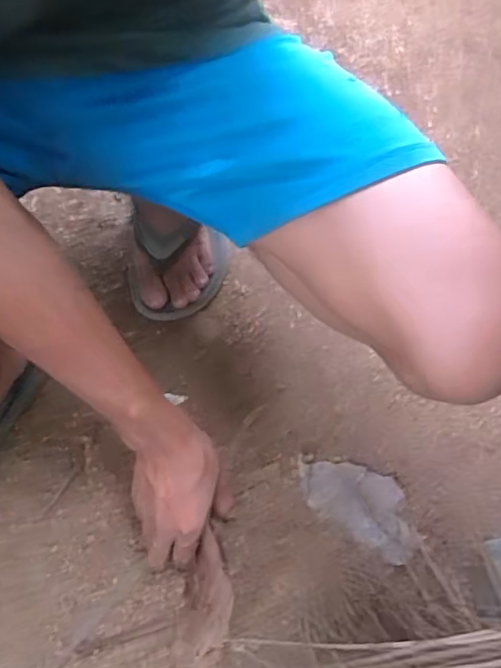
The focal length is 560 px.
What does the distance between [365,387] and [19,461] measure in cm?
34.5

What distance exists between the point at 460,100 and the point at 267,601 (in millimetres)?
639

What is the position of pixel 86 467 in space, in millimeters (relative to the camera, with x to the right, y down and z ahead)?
(-156, 128, 549)

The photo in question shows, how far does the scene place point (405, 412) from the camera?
568 mm

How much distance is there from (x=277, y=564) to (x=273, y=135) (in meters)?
0.37

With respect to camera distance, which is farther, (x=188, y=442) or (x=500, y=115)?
(x=500, y=115)

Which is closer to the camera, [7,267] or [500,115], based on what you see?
[7,267]

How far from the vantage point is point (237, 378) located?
57.9 centimetres

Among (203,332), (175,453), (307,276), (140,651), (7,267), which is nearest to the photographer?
(7,267)

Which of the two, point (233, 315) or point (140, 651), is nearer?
point (140, 651)

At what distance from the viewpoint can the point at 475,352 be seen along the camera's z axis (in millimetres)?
321

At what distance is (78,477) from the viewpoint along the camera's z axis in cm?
54.6

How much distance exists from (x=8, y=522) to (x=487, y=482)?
45.4cm

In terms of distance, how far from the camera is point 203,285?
613 millimetres

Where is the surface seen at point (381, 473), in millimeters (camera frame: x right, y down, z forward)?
(129, 137, 546)

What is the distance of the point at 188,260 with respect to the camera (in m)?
0.61

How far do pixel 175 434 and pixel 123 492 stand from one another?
0.14 meters

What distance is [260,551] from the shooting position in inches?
20.51

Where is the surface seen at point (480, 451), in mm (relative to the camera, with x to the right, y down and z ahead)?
(230, 117, 551)

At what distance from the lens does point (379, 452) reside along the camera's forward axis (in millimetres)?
554

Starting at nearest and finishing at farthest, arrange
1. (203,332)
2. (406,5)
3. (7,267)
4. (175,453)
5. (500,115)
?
(7,267), (175,453), (203,332), (500,115), (406,5)

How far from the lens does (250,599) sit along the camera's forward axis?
0.51 metres

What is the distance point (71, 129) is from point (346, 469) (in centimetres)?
38.1
